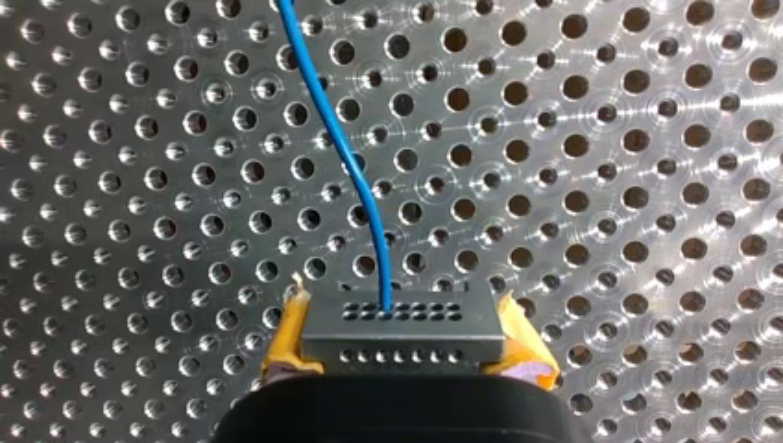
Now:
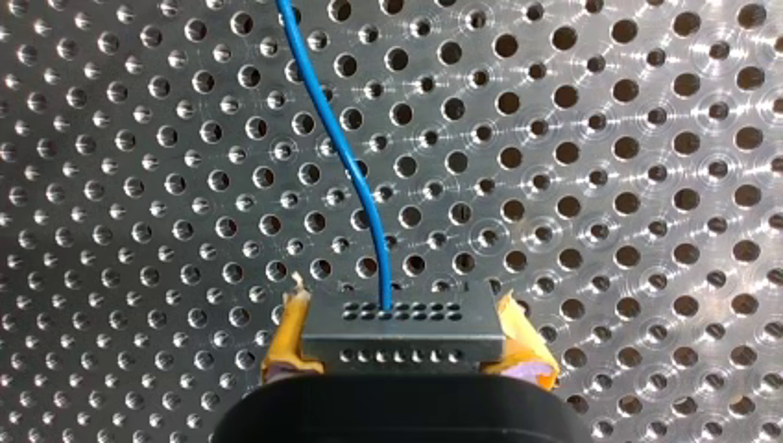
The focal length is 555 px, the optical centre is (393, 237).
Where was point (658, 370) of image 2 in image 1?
[662, 366]
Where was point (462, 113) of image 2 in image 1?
[466, 104]
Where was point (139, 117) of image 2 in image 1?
[115, 106]
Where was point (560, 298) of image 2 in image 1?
[566, 295]
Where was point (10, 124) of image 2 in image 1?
out of view
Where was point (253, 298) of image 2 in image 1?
[243, 299]
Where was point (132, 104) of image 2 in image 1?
[107, 92]
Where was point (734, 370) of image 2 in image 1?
[739, 365]
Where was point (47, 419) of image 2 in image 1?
[15, 432]
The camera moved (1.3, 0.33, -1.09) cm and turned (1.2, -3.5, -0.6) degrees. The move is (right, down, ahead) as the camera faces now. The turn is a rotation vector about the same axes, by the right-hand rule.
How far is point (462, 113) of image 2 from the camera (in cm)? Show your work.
Match in image 1: (466, 104)
Lens distortion: small
Without the rotation = (466, 104) rotated by (-1.2, 3.5, 0.6) degrees = (502, 116)
Parallax in x = 502 - 462 = 40 px
Pixels from centre = 502 - 393 = 109 px
Depth = (focal length * move right - pixels from centre * move ahead) / parallax = (555 * 1.3 - 109 * (-1.09)) / 40 = (721.5 - (-118.81)) / 40 = 840.31 / 40 = 21.0 cm
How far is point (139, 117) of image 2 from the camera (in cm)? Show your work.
Match in image 1: (115, 106)
Lens distortion: small
Without the rotation = (115, 106) rotated by (-1.2, 3.5, 0.6) degrees = (159, 119)
Parallax in x = 159 - 139 = 20 px
Pixels from centre = 159 - 393 = -234 px
Depth = (focal length * move right - pixels from centre * move ahead) / parallax = (555 * 1.3 - (-234) * (-1.09)) / 20 = (721.5 - 255.06) / 20 = 466.44 / 20 = 23.3 cm
